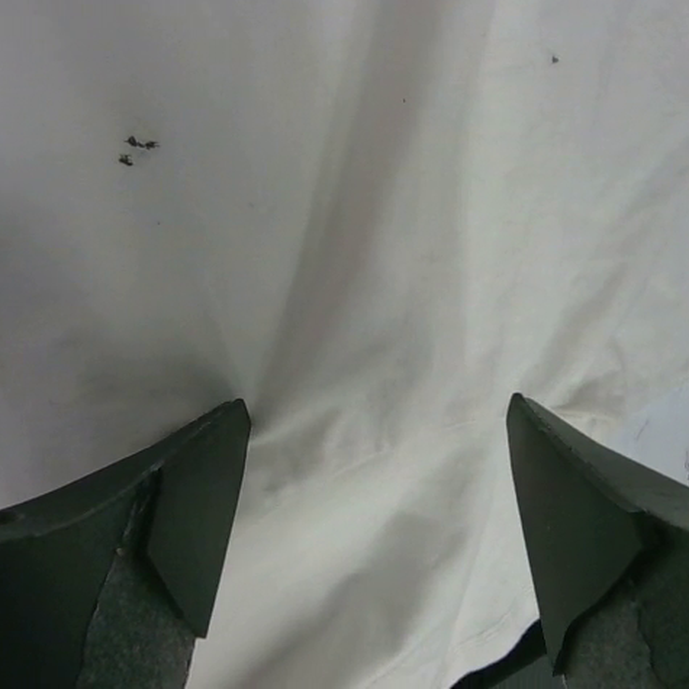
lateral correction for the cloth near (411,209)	Right.
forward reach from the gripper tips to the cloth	50 mm.
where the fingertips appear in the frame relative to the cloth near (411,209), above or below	Below.
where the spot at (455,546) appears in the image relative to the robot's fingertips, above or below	Below.
